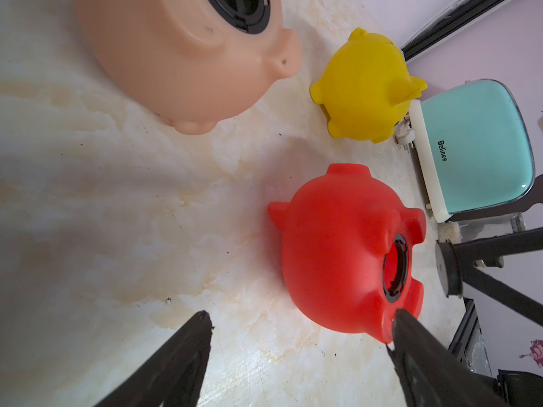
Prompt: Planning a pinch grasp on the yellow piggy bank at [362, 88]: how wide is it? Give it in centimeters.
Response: Roughly 10.8 cm

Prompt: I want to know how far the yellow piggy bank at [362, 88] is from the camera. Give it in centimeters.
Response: Roughly 25.2 cm

